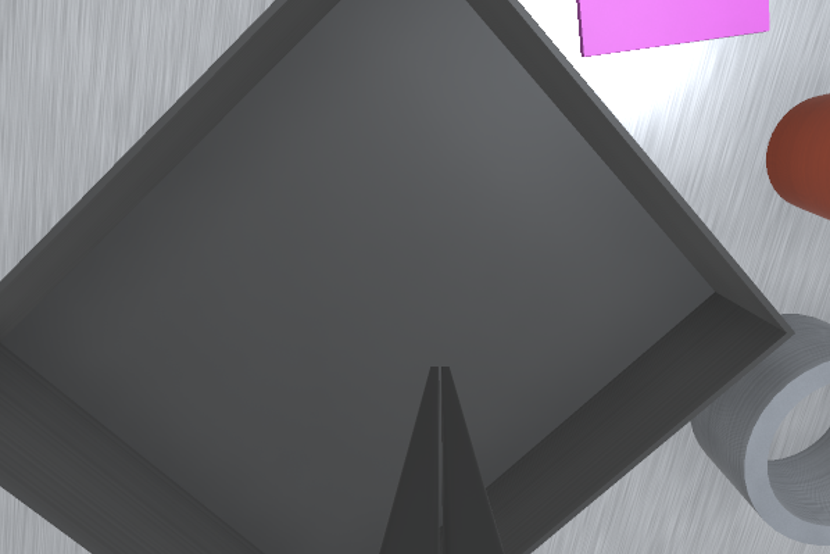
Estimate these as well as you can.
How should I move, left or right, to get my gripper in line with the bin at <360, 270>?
For alignment with the bin, the direction of travel is left.
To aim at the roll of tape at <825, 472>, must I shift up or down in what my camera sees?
In the gripper's camera frame, the direction toward the roll of tape is down.
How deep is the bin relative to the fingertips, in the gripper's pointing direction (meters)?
Only counting the approach direction, the bin is forward of the fingertip plane by 0.110 metres.
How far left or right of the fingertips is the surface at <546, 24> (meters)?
With respect to the gripper tips, the lateral displacement of the surface at <546, 24> is 0.049 metres right.
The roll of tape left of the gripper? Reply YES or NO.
NO
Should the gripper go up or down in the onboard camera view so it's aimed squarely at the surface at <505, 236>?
Seen from the hand camera, aiming at the surface at <505, 236> calls for a shift up.
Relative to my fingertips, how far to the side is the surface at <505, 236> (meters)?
The left/right gap between the gripper fingers and the surface at <505, 236> measures 0.032 metres right.
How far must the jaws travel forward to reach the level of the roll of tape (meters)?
The forward distance from the fingertips along the tool axis to the roll of tape is 0.110 metres.
